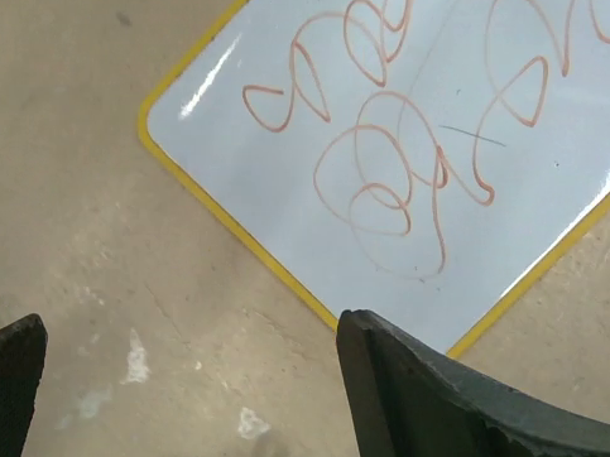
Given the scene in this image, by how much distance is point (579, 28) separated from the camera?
290 millimetres

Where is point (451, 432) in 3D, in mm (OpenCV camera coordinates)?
(23, 32, 89)

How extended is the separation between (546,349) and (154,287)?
0.204 meters

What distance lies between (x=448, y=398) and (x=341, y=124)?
21.5 cm

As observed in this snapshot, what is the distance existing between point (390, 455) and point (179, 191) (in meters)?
0.206

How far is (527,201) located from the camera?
28.8cm

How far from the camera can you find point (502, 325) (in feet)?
0.950

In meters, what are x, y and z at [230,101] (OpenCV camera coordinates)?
(-0.041, -0.069, 0.291)

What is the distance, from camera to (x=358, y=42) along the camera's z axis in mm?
291

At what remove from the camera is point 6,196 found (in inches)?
11.46

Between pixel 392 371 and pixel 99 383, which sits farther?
pixel 99 383

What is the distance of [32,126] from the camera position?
292mm

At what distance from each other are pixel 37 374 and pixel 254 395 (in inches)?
6.74

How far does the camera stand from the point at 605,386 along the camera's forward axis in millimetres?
289

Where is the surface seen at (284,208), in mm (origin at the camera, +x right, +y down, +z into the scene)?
(-12, -10, 289)

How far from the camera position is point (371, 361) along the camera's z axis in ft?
0.427

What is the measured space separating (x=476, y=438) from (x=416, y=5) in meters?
0.258

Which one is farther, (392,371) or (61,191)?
(61,191)

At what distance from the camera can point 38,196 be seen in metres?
0.291

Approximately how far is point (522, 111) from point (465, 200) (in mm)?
52

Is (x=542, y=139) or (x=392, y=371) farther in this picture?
(x=542, y=139)
